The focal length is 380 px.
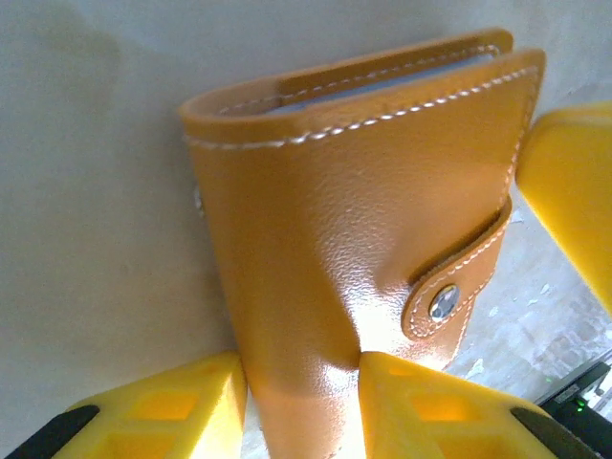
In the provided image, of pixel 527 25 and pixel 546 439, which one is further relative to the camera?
pixel 527 25

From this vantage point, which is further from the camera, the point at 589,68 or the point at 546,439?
the point at 589,68

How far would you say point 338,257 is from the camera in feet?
0.230

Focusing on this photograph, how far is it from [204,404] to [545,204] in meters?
0.077

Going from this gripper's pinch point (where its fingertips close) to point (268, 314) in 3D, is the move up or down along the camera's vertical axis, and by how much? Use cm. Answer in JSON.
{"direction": "up", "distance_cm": 1.8}

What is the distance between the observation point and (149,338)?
3.13 inches

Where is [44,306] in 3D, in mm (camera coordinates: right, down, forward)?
(-44, 13, 65)

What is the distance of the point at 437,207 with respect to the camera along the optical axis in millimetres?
77

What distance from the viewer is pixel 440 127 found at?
2.62 inches

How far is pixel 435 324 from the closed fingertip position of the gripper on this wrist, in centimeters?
3.8

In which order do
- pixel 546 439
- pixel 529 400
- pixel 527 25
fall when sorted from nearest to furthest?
1. pixel 546 439
2. pixel 527 25
3. pixel 529 400

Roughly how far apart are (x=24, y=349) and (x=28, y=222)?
2.5 centimetres

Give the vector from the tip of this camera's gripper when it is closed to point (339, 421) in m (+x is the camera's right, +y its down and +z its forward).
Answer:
(0.010, 0.018, 0.009)

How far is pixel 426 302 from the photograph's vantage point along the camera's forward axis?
0.301 ft

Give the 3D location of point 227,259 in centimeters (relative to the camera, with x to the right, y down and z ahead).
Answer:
(-1.3, 0.5, 6.8)

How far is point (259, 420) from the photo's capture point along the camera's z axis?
0.346 ft

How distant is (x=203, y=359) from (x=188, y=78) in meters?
0.058

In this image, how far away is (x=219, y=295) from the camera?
0.277 ft

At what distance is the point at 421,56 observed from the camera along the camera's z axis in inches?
2.84

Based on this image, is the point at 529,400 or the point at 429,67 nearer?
the point at 429,67

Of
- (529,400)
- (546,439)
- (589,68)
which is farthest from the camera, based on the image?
(529,400)

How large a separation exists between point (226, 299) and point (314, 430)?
0.045 m

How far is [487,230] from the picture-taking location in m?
0.093

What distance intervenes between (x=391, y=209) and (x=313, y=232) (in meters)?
0.017

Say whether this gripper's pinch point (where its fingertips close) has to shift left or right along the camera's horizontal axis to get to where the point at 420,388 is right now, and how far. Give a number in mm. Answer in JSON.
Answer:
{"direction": "right", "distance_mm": 22}

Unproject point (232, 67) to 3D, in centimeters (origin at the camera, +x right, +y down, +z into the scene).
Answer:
(-1.1, -2.8, 6.3)

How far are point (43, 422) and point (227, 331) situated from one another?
40 mm
